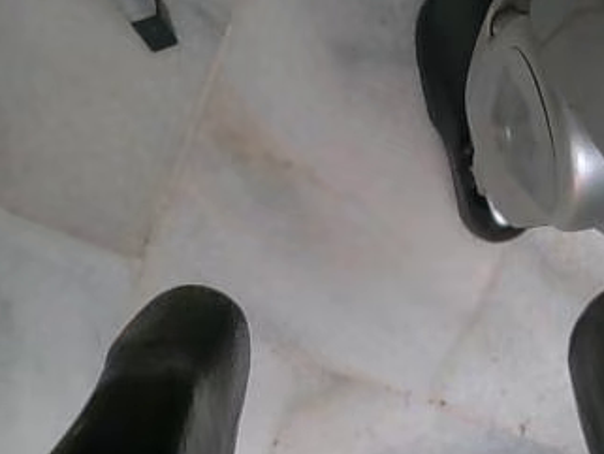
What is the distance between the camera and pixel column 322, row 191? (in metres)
0.584

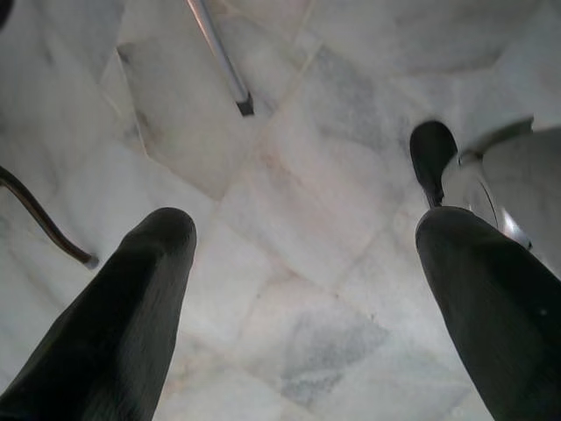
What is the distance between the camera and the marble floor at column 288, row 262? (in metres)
0.635

